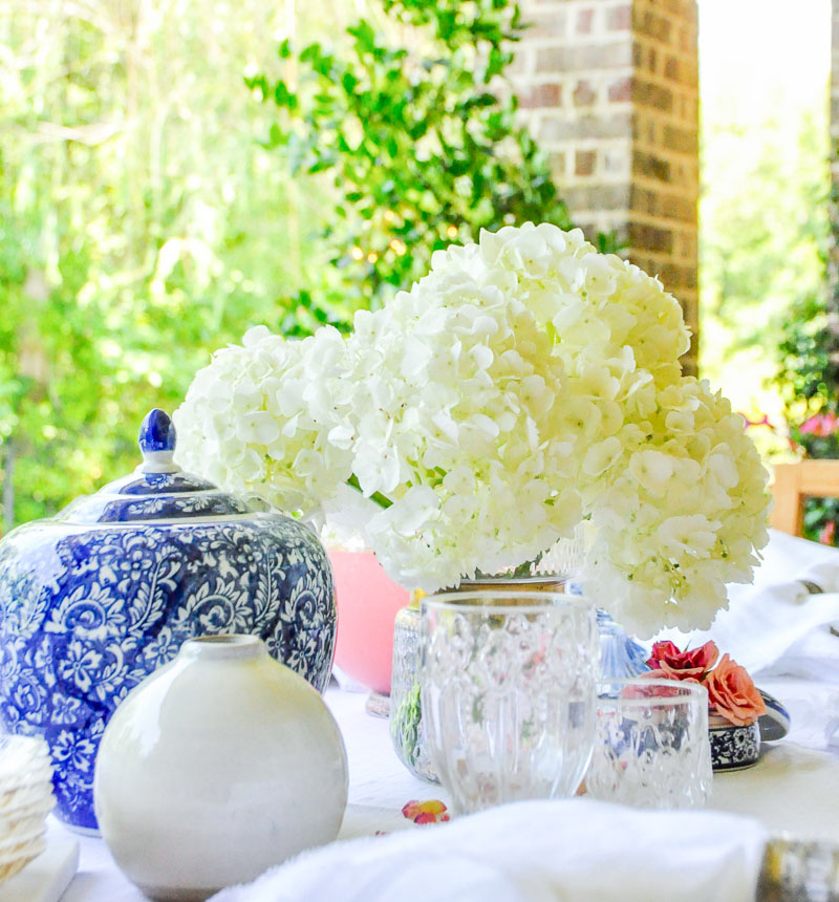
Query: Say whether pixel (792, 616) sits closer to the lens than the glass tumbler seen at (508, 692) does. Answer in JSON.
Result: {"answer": false}
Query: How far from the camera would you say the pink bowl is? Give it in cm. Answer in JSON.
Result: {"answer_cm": 142.2}
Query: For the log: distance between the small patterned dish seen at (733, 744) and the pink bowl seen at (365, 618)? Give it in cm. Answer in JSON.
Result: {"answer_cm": 32.1}
